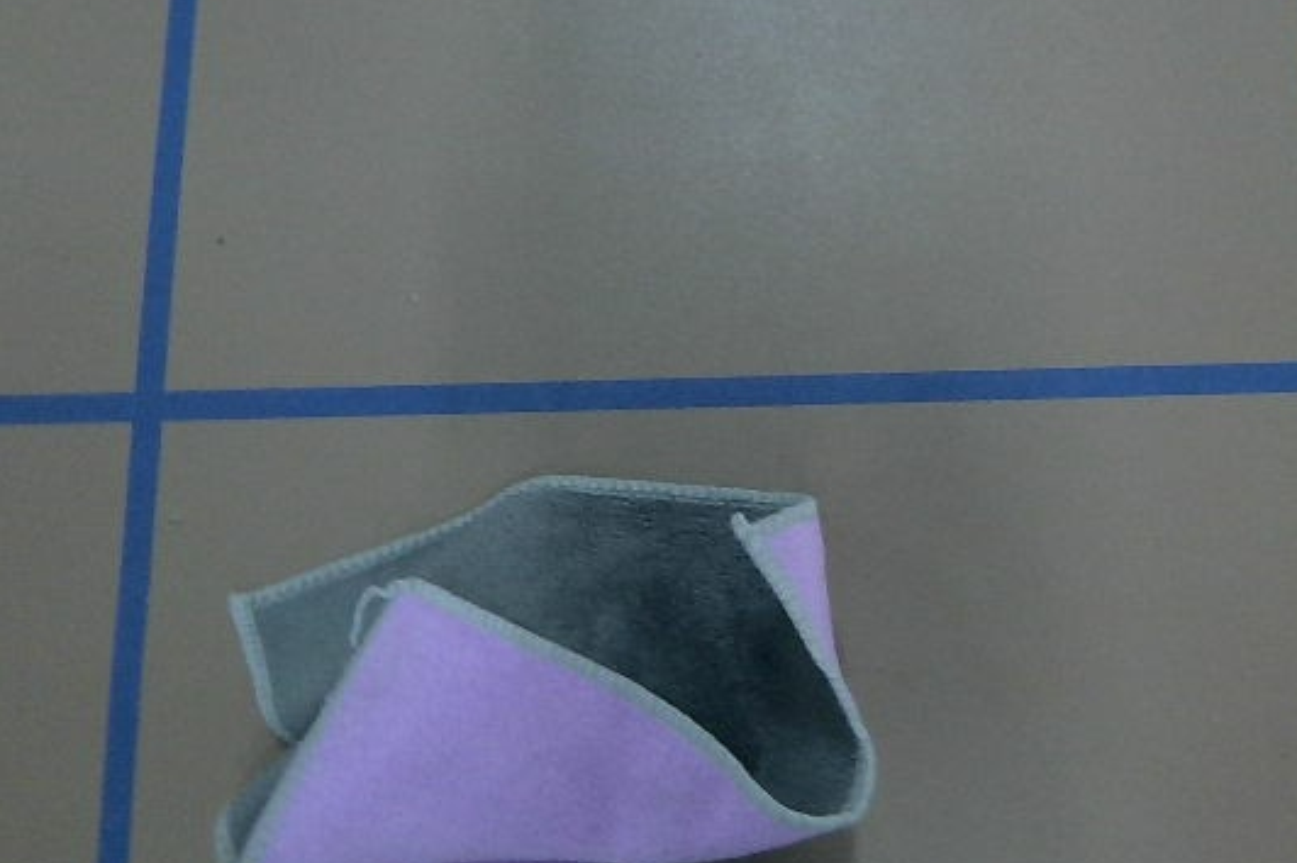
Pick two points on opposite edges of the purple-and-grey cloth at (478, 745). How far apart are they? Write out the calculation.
Physical size: about 18.8 cm
Edge pixels: (218, 849), (828, 607)
Size in pixels = sqrt((828 - 218)^2 + (849 - 607)^2) = 656 px
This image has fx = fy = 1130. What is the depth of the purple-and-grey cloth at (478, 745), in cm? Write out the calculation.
Distance from the camera = focal length * physical size / size in pixels = 1130 * 18.8 / 656 = 32.4 cm
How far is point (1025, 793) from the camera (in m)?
0.35
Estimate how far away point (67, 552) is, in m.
0.37
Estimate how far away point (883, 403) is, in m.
0.37
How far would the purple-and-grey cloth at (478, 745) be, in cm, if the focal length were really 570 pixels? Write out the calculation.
Distance from the camera = focal length * physical size / size in pixels = 570 * 18.8 / 656 = 16.3 cm
